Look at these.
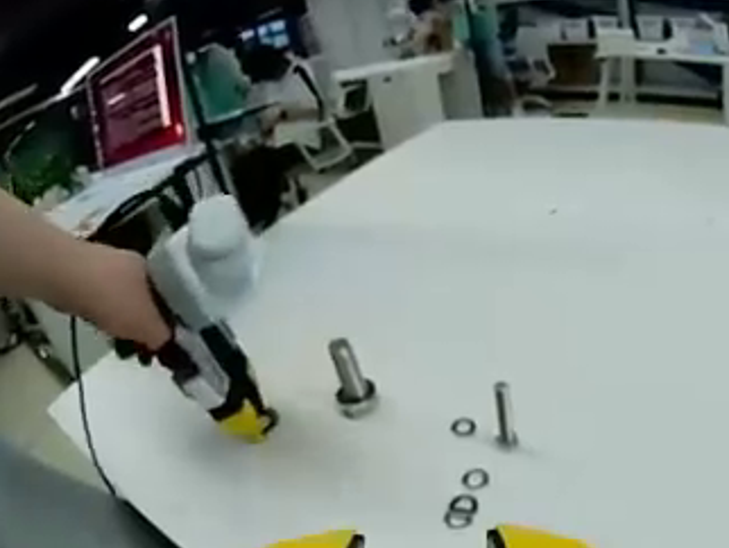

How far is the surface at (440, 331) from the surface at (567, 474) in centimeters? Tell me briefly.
Estimated: 20.5 centimetres.
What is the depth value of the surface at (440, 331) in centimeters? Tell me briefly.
45.9 centimetres or so.
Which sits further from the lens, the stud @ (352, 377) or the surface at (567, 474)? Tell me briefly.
The stud @ (352, 377) is further.
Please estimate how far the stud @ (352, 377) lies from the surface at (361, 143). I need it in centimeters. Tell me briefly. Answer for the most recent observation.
Just about 352.3 centimetres.
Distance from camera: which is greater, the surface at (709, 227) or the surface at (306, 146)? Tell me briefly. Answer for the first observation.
The surface at (306, 146), by depth.
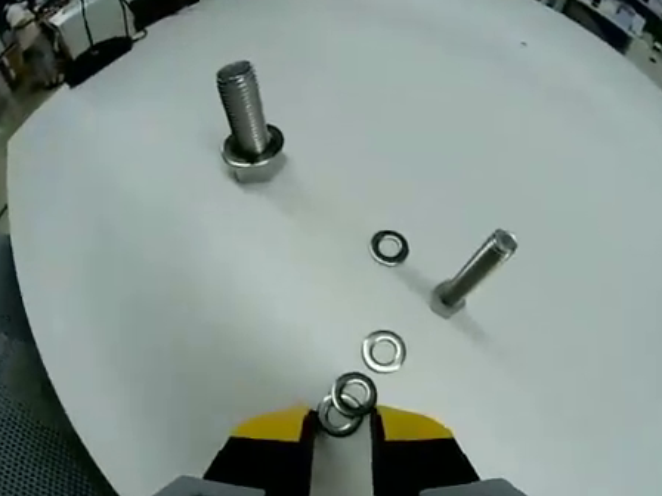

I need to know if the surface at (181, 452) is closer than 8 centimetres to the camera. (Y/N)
N
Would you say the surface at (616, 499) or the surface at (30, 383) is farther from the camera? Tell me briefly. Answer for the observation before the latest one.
Farther: the surface at (30, 383)
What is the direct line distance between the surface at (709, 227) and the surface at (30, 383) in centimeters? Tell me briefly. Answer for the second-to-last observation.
My estimate is 311.6 centimetres.
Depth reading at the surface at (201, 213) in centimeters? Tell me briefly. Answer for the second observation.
I'd estimate 16.2 centimetres.
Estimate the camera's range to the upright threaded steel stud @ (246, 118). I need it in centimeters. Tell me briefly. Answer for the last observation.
The depth is 14.1 centimetres.
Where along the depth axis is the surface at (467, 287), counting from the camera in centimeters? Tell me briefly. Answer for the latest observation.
It's roughly 11.3 centimetres from the lens.
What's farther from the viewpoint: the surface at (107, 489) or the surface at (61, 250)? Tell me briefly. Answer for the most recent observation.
I think the surface at (61, 250).
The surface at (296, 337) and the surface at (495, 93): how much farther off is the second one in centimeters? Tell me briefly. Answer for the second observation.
The surface at (495, 93) sits 9.4 centimetres further back.
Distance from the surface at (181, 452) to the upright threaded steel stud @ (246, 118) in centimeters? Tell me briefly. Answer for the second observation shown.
Roughly 15.9 centimetres.
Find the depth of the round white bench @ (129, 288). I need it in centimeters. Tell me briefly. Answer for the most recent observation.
It's 14.1 centimetres away.
